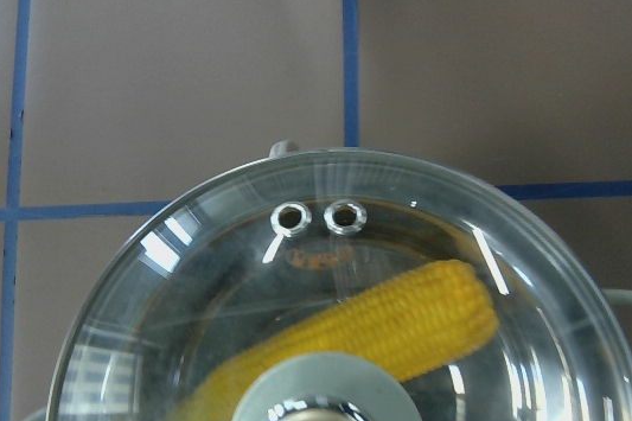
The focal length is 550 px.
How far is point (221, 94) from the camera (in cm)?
38.3
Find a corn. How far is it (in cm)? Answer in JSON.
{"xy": [425, 319], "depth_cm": 25.8}
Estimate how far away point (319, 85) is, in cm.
37.6
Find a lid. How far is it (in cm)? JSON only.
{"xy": [242, 293], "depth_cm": 29.5}
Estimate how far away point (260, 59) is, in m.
0.383
